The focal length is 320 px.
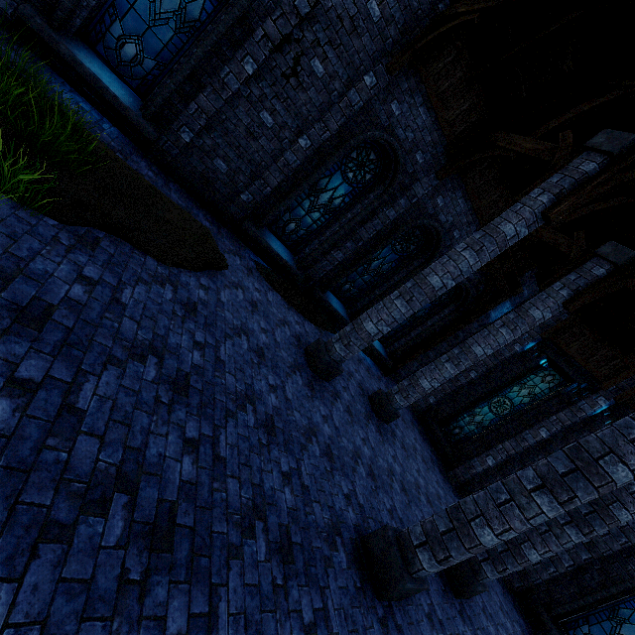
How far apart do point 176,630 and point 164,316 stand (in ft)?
10.3

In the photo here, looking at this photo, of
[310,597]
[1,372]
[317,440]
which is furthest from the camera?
[317,440]

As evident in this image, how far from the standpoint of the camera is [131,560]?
224 centimetres

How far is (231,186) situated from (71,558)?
7.66 m

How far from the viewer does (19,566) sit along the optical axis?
179 cm

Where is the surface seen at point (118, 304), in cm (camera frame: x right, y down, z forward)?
(-229, -15, 365)

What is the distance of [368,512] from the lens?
533 cm

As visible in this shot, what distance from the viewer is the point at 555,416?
10.5 m

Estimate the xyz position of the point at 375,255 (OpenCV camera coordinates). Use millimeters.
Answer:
(1948, -2081, 10656)

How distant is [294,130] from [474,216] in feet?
20.6

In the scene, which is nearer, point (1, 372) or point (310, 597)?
point (1, 372)

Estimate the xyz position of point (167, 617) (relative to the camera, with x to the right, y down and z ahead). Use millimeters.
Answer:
(-1042, 2081, 2201)

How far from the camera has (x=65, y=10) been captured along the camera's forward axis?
17.7 ft

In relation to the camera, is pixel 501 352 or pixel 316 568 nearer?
pixel 316 568

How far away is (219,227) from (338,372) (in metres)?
4.73

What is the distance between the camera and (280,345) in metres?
6.63

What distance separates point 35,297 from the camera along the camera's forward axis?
2.88 meters

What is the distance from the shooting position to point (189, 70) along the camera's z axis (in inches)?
245

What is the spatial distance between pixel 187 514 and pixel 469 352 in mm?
7665

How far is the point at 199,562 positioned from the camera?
2609mm

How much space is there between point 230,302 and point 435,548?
4.93 m

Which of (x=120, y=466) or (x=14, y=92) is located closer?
(x=120, y=466)

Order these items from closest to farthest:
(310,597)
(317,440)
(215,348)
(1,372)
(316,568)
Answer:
(1,372), (310,597), (316,568), (215,348), (317,440)
